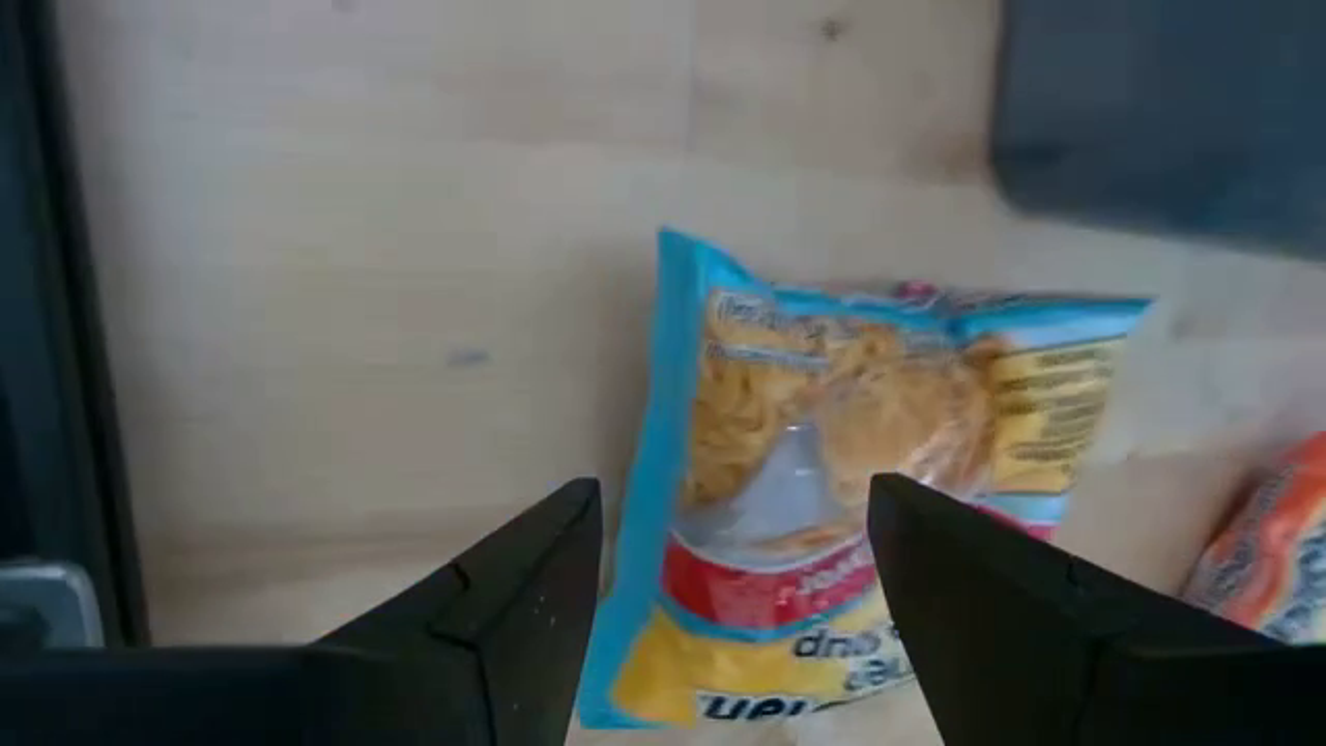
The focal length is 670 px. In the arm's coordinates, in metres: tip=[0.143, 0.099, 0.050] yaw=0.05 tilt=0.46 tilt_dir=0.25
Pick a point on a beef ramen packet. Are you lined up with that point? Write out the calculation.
Beef ramen packet: pixel (821, 390)
Spot straight below the gripper: (689, 466)
Gap right in the image ≈ 0.025 m
Gap up in the image ≈ 0.013 m
Image right, in the arm's axes = (cos(yaw), sin(yaw)) = (cos(0.05), sin(0.05)) = (0.999, 0.050)
Image up, in the arm's axes = (-sin(yaw), cos(yaw)) = (-0.050, 0.999)
Move = gap right * image right + gap up * image up = 0.025 * (0.999, 0.050) + 0.013 * (-0.050, 0.999) = (0.024, 0.014) m
Goal = tip + move = (0.143, 0.099) + (0.024, 0.014) = (0.167, 0.113) m
Distance to move = sqrt(0.024^2 + 0.014^2) = 0.028 m
Lined up (within 0.02 m)? 0.028 >= 0.02, so no
